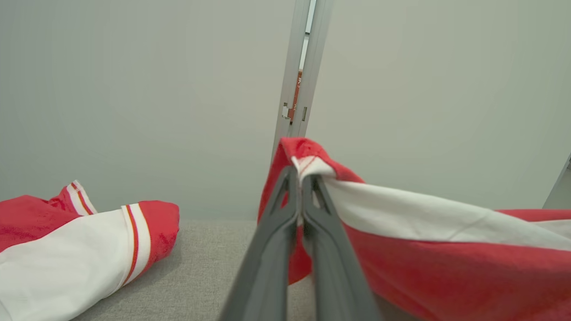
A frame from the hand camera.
closer one (the spot at pixel (x=301, y=172), the pale wall at (x=104, y=81)) = spot at pixel (x=301, y=172)
line length the spot at pixel (x=101, y=62) to the pale wall at (x=104, y=81) (cm) = 3.6
3D distance between the spot at pixel (x=314, y=223) and the spot at pixel (x=228, y=196) (cm) = 64.6
